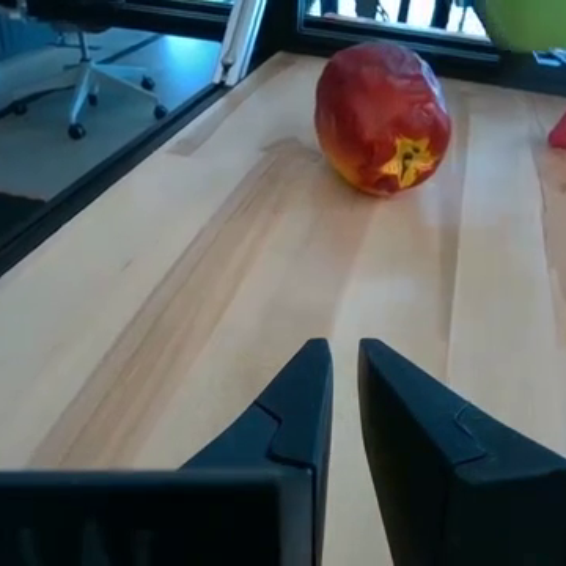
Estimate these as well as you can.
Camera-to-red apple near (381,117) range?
About 26 centimetres from the camera.
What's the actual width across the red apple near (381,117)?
I'd estimate 7 centimetres.
